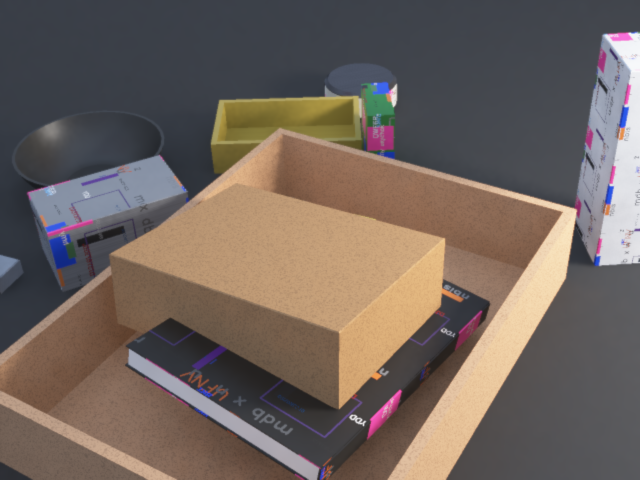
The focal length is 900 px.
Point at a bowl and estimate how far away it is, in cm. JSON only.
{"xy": [85, 146], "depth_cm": 99.4}
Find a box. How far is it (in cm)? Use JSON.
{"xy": [102, 216], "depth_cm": 79.4}
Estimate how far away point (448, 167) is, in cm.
96.2
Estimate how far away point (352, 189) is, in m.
0.873
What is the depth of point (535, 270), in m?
0.699
